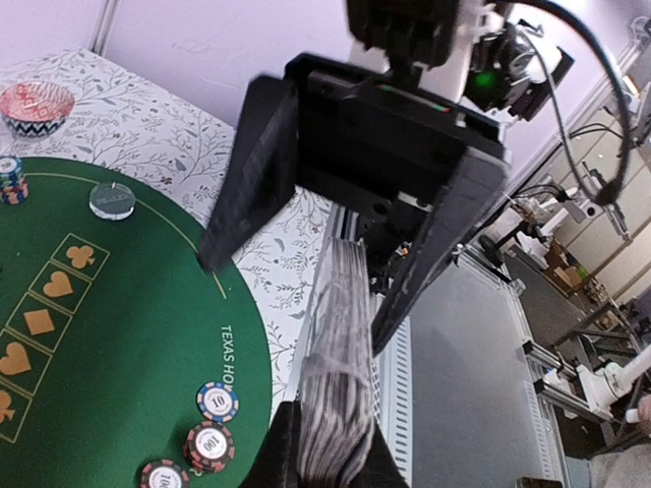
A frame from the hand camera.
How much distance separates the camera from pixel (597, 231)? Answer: 417.5cm
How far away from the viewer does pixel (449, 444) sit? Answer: 39.0cm
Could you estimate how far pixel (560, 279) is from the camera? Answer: 468.3cm
